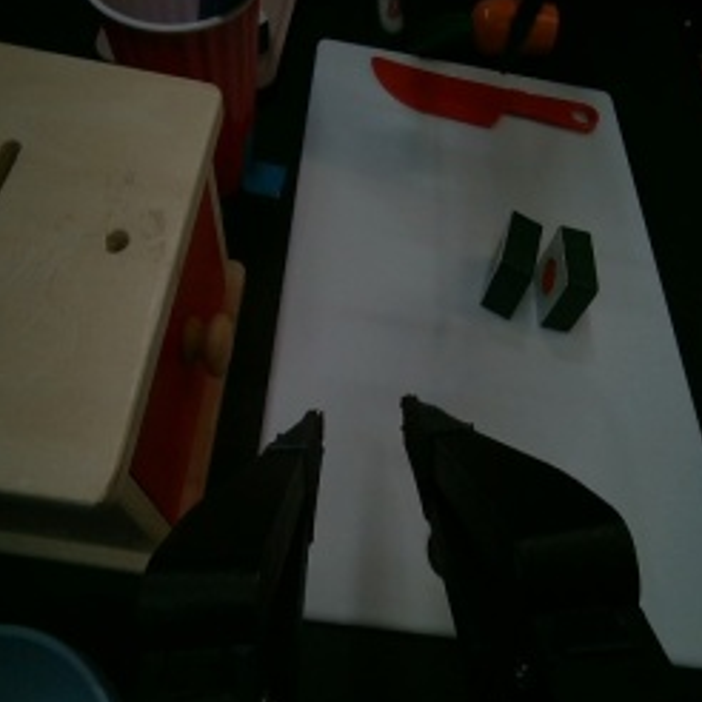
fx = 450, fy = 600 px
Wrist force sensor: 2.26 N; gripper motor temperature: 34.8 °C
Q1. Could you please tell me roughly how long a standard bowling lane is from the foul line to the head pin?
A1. A standard bowling lane is about 18.3 metres (60 feet) from the foul line to the head pin.

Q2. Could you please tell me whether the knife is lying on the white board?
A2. Yes, the knife is lying on the white board.

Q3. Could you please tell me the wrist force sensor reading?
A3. The wrist force sensor reads 2.26 N.

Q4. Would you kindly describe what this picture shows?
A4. A dark gripper reaches over a white board holding a red toy knife and two dark green pieces, with a wooden box with a red side and a red cup to the left.

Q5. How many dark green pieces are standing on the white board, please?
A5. There are two dark green pieces on the white board.

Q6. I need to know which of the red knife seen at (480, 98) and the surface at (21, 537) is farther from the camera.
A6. red knife seen at (480, 98)

